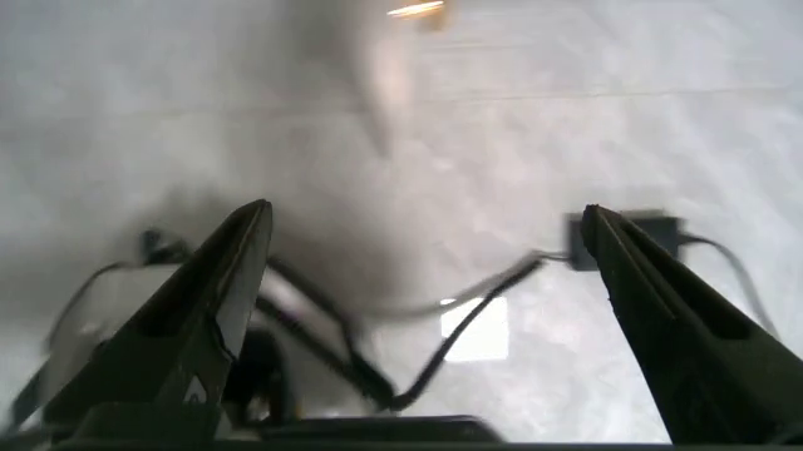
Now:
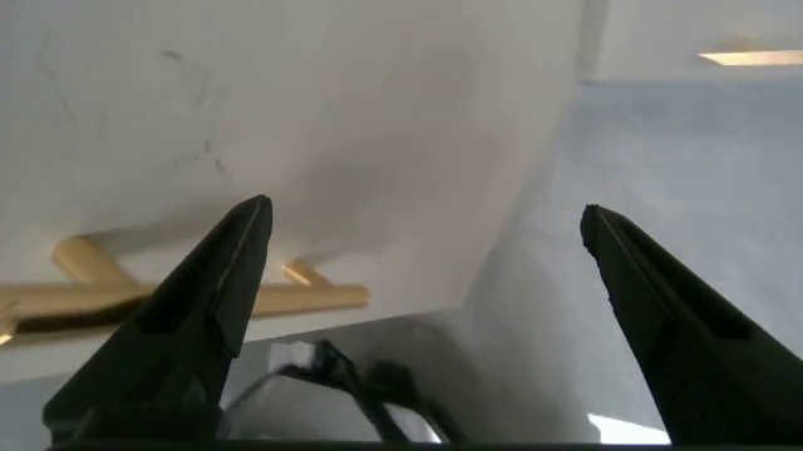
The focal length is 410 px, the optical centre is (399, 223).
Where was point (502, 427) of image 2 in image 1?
[342, 279]
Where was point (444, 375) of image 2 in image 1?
[284, 251]
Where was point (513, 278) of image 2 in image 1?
[326, 151]
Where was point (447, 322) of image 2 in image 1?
[276, 203]
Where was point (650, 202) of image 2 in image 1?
[424, 65]
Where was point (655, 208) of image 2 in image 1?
[429, 70]
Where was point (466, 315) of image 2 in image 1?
[291, 193]
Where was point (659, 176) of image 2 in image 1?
[428, 42]
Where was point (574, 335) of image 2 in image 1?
[383, 187]
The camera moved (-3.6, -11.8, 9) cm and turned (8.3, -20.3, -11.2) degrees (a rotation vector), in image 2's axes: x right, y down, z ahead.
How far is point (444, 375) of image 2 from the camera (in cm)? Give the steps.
Match in image 1: (284, 251)
Lens distortion: small
Without the rotation = (284, 251) rotated by (-8.3, 20.3, 11.2) degrees = (422, 301)
Shift in y = 301 - 375 = -74 px
Pixels from centre = 301 - 223 = 78 px
Depth = (focal length * move down - pixels from centre * move ahead) / shift = (410 * (-11.8) - 78 * 9) / (-74) = (-4838 - 702) / (-74) = -5540 / (-74) = 74.9 cm
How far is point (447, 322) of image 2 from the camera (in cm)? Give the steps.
Match in image 1: (276, 203)
Lens distortion: small
Without the rotation = (276, 203) rotated by (-8.3, 20.3, 11.2) degrees = (424, 254)
Shift in y = 254 - 322 = -68 px
Pixels from centre = 254 - 223 = 31 px
Depth = (focal length * move down - pixels from centre * move ahead) / shift = (410 * (-11.8) - 31 * 9) / (-68) = (-4838 - 279) / (-68) = -5117 / (-68) = 75.2 cm
